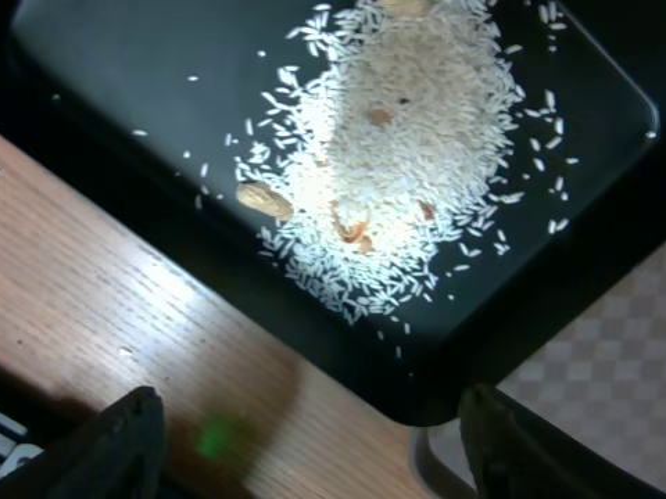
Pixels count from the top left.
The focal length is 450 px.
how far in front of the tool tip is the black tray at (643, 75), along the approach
Approximately 12.6 centimeters
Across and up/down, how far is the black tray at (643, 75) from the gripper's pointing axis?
Right: 13.8 centimeters, up: 5.6 centimeters
